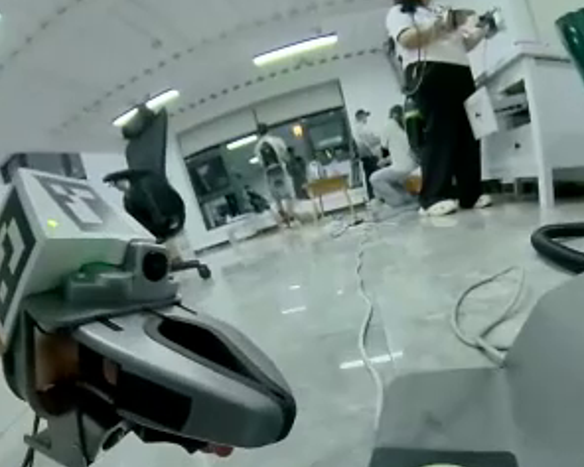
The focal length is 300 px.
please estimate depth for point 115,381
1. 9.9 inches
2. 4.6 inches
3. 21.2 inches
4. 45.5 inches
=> 2. 4.6 inches
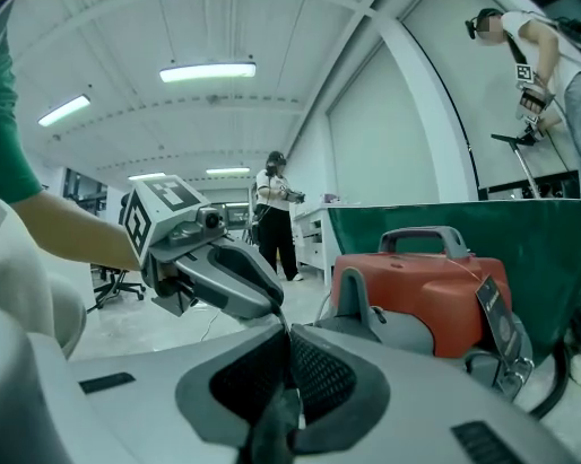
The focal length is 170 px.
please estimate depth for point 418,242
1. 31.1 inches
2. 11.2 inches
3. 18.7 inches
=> 3. 18.7 inches
